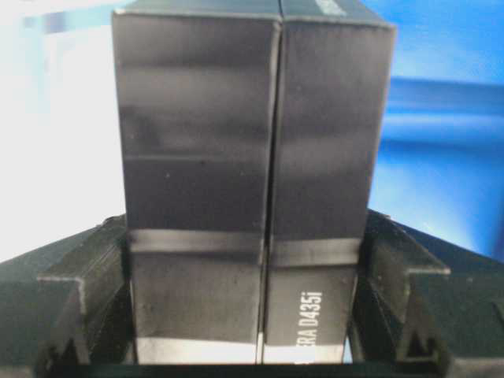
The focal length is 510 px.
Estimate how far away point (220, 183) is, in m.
0.11
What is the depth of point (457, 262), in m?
0.10
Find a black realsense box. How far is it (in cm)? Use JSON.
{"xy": [197, 64], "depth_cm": 9.5}
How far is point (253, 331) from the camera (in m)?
0.12
